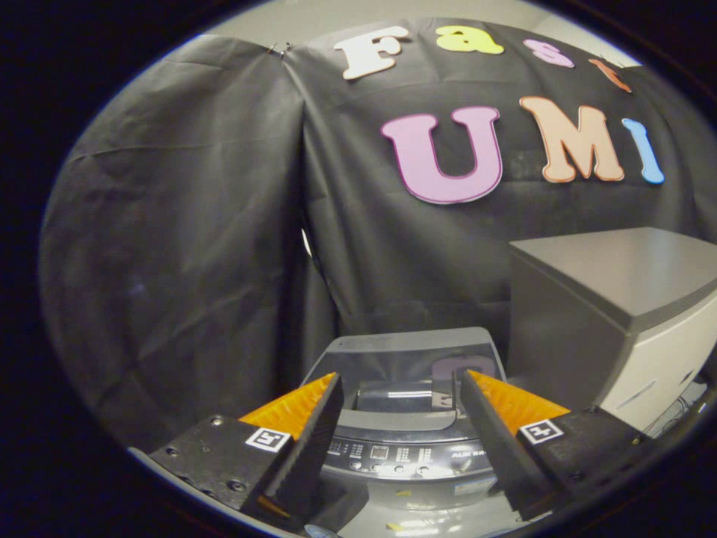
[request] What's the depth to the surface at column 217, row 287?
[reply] approximately 15.4 inches
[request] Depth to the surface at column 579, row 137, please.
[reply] approximately 11.3 inches
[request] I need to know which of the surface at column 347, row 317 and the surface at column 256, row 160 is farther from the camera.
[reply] the surface at column 347, row 317
